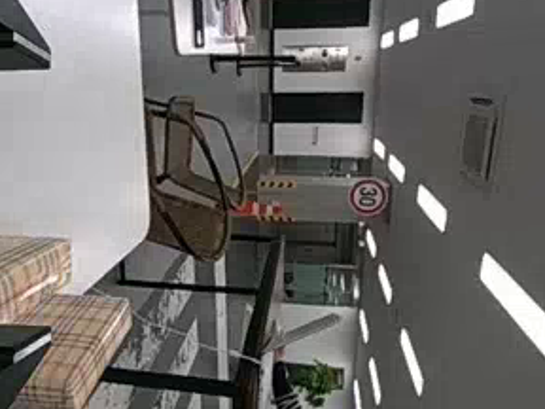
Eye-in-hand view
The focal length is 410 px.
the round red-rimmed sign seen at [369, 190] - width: 44 centimetres
